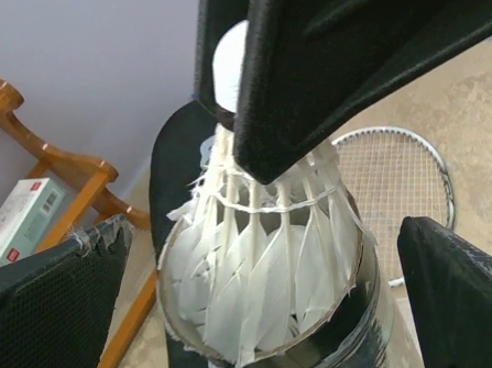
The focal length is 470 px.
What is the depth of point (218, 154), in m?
0.124
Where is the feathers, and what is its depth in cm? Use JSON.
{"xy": [266, 253], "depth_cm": 11.9}
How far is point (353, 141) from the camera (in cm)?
69.0
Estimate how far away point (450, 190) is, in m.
0.581
